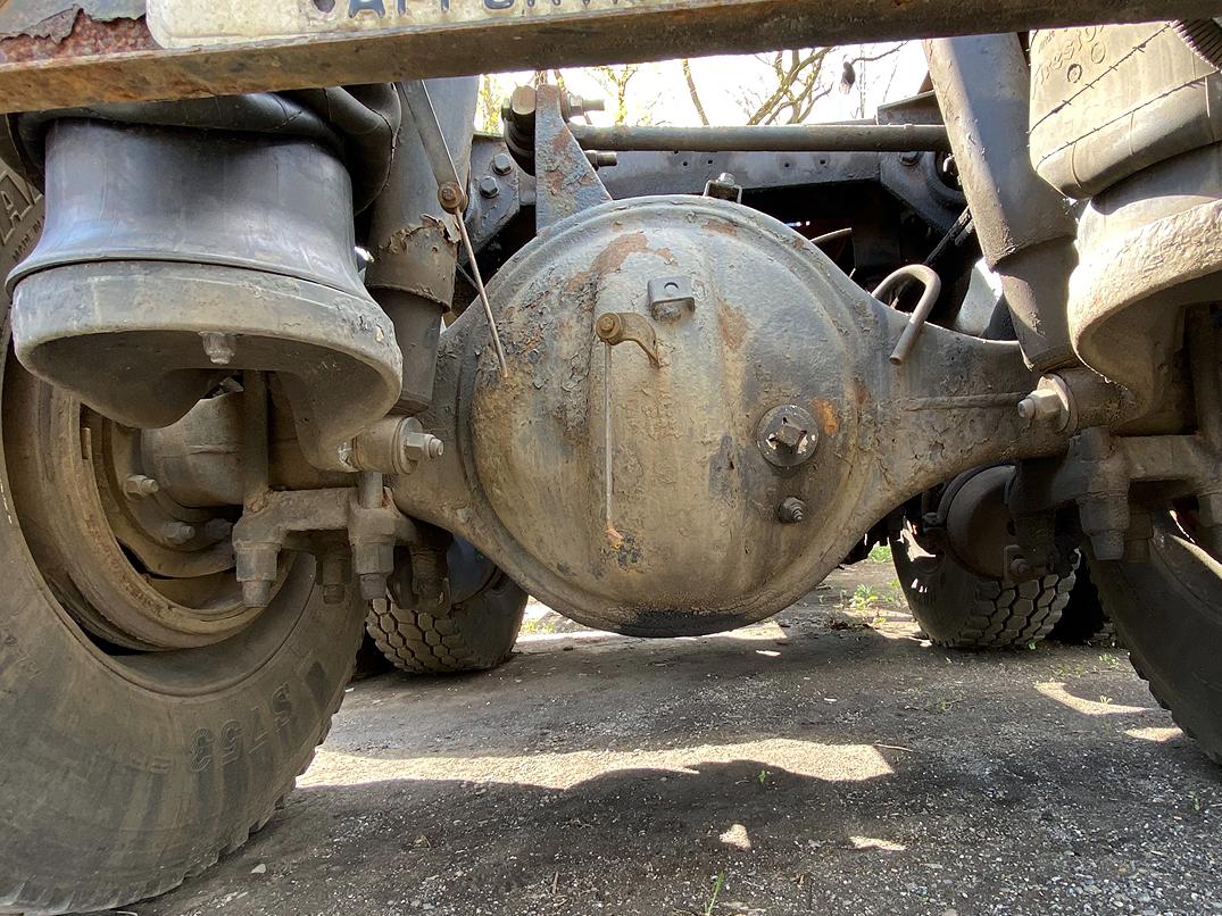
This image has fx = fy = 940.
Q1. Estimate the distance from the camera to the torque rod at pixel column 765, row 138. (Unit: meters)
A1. 1.39

